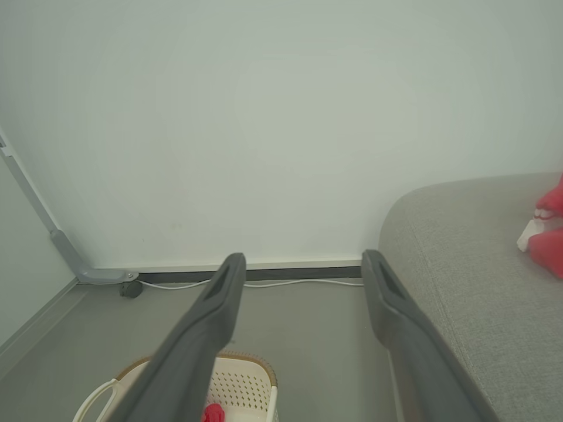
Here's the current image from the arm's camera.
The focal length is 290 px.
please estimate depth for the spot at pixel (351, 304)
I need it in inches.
30.5 in.
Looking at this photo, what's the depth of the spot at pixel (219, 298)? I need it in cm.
8.5 cm.
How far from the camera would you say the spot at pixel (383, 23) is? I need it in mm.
564 mm.
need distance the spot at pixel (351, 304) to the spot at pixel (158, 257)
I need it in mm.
637 mm.
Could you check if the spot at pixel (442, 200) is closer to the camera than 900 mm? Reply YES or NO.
YES.
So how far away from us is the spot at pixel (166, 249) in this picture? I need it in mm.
943 mm.
